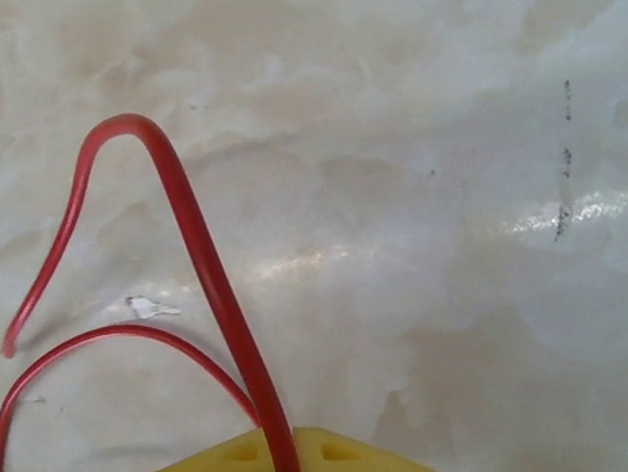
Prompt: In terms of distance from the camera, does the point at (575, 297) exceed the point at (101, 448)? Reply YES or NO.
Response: NO

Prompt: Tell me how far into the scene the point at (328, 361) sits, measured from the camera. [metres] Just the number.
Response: 0.145

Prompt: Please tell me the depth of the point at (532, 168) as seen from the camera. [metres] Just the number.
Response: 0.135

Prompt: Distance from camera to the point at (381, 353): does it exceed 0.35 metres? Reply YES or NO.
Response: NO

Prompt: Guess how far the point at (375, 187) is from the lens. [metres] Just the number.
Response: 0.142

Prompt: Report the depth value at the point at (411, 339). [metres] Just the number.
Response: 0.141

